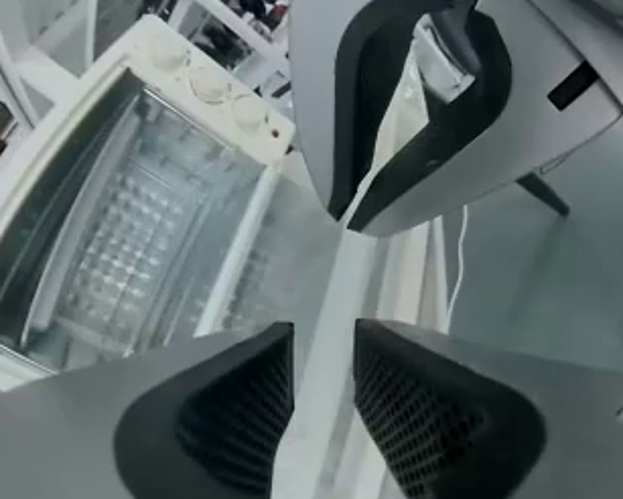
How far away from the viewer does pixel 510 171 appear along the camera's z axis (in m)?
0.092

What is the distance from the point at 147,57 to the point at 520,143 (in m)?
0.368

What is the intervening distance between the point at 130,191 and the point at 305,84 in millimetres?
463

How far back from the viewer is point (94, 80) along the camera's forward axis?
25.2 cm

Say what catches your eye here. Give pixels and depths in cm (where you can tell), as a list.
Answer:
- white toaster oven (118, 236): 46.3 cm
- white door bar (313, 457)

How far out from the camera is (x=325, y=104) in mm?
104

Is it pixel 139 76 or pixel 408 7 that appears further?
pixel 139 76

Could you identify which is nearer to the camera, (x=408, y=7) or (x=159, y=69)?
(x=408, y=7)

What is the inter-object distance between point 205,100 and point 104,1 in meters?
1.511

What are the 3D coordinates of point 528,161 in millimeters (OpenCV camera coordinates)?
(75, -27, 88)

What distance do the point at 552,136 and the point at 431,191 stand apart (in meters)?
0.048

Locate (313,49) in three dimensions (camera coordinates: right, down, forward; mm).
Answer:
(0, -70, 92)

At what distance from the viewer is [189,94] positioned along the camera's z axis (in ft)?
1.031

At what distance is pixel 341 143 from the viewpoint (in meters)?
0.113

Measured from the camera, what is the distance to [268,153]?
14.93 inches

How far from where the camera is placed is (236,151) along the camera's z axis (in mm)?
369

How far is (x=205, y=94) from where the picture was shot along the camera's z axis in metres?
0.322
